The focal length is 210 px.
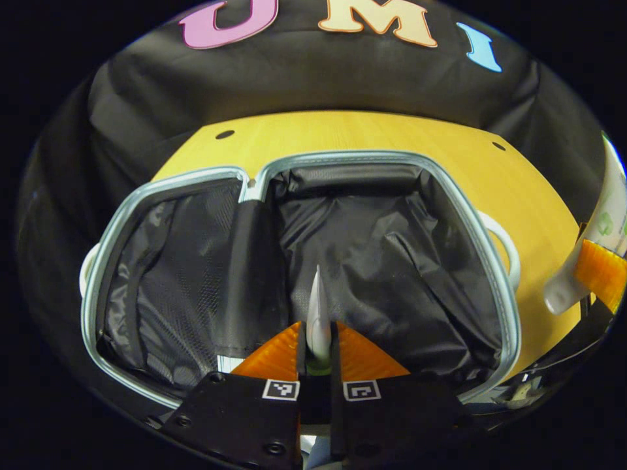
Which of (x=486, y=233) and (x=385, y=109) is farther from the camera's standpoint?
(x=385, y=109)

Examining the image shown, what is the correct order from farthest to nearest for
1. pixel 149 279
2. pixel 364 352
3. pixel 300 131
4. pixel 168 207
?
1. pixel 300 131
2. pixel 168 207
3. pixel 149 279
4. pixel 364 352

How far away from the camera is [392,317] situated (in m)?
0.172

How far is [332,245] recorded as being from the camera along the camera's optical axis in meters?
0.235

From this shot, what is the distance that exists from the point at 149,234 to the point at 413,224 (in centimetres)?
36.5

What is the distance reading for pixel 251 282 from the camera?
15.2 cm

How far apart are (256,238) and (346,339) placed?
4.66 inches

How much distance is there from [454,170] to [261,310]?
46.5 cm

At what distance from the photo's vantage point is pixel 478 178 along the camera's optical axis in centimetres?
34.7

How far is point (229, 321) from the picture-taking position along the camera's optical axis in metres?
0.127

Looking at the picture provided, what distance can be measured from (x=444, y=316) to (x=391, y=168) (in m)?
0.203

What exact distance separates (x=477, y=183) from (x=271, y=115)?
1.926 feet

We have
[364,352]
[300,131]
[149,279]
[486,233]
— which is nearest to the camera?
[364,352]

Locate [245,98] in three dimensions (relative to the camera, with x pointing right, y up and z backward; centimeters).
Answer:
(-20.0, 44.9, -45.8)

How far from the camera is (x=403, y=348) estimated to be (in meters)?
0.148

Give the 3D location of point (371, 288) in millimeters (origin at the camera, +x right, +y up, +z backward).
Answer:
(57, -60, -197)

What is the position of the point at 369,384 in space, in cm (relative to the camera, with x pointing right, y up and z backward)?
(2.1, -6.5, -5.8)

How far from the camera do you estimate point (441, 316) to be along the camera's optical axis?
162 mm

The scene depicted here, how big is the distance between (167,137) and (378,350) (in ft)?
2.674

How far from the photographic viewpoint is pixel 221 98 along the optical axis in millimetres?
445

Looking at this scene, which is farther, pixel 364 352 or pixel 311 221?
pixel 311 221

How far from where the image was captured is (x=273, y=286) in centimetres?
17.5
